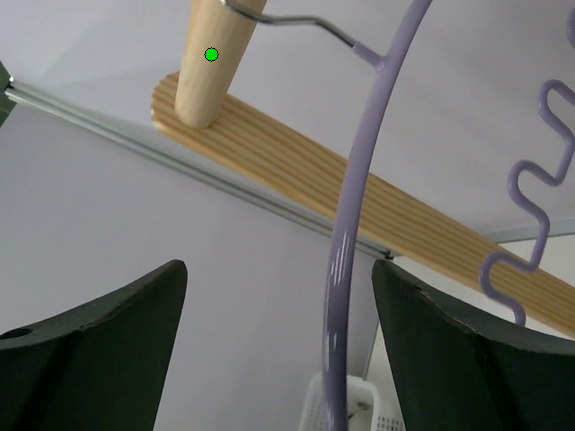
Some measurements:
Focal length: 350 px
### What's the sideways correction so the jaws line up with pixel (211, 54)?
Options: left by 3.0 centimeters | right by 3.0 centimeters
left by 3.0 centimeters

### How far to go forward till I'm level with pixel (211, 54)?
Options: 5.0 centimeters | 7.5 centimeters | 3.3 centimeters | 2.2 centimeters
7.5 centimeters

